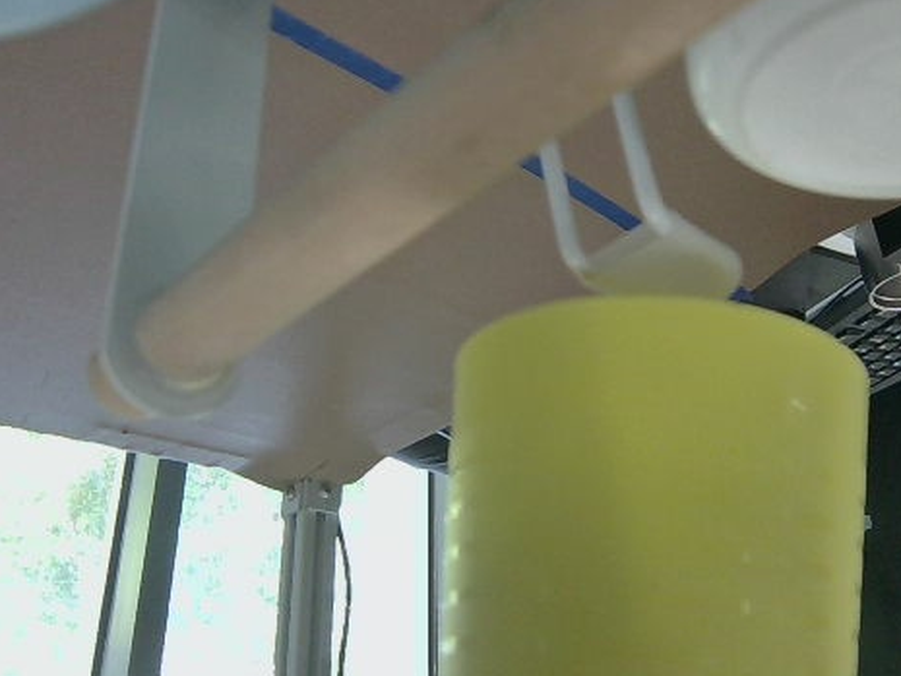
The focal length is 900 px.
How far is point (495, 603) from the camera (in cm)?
11.7
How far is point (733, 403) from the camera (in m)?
0.11
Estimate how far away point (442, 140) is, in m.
0.09
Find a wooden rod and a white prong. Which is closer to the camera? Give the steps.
Wooden rod: pixel (516, 132), depth ≈ 8.3 cm
White prong: pixel (663, 256), depth ≈ 14.1 cm
Depths: 8.3 < 14.1
Closer to the camera: wooden rod
